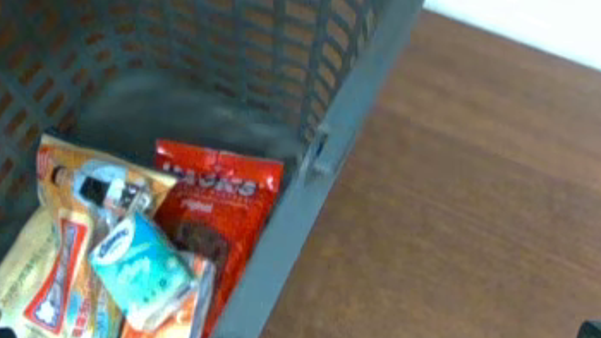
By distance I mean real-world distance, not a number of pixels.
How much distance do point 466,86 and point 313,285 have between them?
272 millimetres

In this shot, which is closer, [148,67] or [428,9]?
[148,67]

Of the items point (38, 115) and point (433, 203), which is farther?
point (433, 203)

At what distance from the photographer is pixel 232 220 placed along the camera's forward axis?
0.457 meters

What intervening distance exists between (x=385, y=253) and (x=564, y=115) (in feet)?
0.818

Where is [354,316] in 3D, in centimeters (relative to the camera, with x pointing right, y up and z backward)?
(4.8, -12.9, -49.1)

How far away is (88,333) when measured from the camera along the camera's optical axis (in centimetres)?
41.1

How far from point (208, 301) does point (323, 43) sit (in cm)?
21.0

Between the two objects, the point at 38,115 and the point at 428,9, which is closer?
the point at 38,115

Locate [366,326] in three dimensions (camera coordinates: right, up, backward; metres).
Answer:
(0.058, -0.137, -0.488)

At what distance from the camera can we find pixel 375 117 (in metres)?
0.578

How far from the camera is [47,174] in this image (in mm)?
455

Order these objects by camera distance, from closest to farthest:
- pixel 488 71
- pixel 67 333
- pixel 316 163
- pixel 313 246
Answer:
1. pixel 316 163
2. pixel 67 333
3. pixel 313 246
4. pixel 488 71

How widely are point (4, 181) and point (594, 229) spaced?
0.535m

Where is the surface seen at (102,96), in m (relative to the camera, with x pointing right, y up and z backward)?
(-0.189, 0.069, -0.530)

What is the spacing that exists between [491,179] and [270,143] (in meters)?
0.222

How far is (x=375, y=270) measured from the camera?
20.08 inches

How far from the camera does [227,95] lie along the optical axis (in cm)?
52.3

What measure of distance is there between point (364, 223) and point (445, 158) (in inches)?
4.33

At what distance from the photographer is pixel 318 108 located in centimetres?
46.2

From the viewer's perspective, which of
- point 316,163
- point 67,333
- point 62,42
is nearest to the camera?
point 316,163

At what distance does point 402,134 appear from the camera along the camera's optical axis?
571 millimetres

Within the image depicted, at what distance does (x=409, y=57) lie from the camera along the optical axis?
2.008 feet
